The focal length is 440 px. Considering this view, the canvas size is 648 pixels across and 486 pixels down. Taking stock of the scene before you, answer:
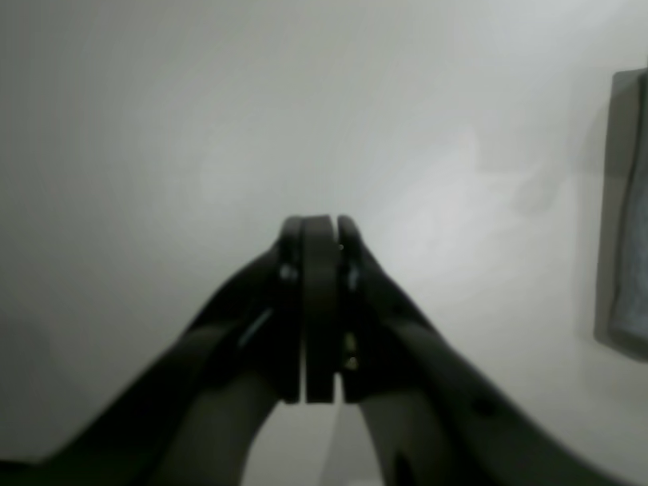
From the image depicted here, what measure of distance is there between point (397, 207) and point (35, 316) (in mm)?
207

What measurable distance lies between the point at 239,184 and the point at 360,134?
7.6 cm

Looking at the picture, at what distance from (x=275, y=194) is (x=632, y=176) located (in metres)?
0.205

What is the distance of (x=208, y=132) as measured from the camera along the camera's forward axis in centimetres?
25.2

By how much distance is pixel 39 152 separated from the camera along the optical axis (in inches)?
9.80

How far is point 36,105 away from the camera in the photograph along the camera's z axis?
10.04 inches

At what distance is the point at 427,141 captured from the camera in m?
0.254

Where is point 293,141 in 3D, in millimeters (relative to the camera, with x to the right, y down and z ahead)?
(-18, -59, 252)

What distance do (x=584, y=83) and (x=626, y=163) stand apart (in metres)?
0.054

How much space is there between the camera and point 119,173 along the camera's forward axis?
0.808 feet

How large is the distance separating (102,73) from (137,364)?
0.568 feet

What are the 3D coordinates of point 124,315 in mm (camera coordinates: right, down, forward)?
(-108, 39, 231)

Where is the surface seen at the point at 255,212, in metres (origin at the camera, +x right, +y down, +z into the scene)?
(-0.039, -0.017, 0.243)

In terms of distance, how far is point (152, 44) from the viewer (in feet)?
0.866

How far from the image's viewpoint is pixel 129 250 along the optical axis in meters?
0.238

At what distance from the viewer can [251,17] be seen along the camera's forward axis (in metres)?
0.268

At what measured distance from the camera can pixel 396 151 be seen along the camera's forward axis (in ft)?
0.827

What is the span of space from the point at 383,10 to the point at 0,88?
0.239 metres
